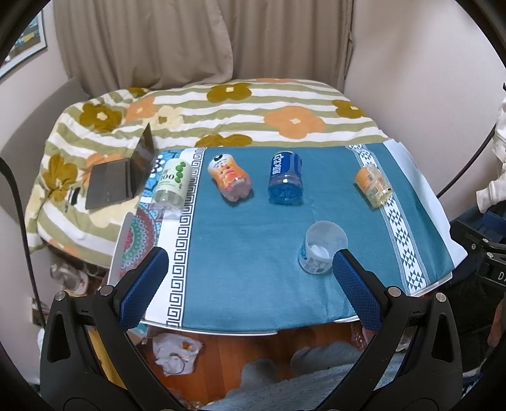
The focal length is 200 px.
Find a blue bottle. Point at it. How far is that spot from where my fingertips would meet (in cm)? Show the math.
Where the fingertips would meet: pixel (251, 244), depth: about 13.1 cm
Blue bottle: pixel (285, 177), depth: about 32.8 cm
Forward = object depth - fingertip depth = 32.8 - 13.1 = 19.7 cm
Right of the fingertips: about 5.9 cm
Down from the fingertips: about -6.2 cm
Straight-line distance = sqrt(forward^2 + right^2 + down^2) = sqrt(19.7^2 + 5.9^2 + (-6.2)^2) = 21.5 cm
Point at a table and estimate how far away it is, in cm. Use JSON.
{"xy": [240, 329], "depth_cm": 23.1}
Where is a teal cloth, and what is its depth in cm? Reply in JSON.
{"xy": [247, 247], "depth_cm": 31.6}
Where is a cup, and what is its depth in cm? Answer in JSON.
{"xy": [323, 248], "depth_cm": 29.7}
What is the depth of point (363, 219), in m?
0.341
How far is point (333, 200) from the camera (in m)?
0.370
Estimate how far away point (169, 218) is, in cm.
34.8
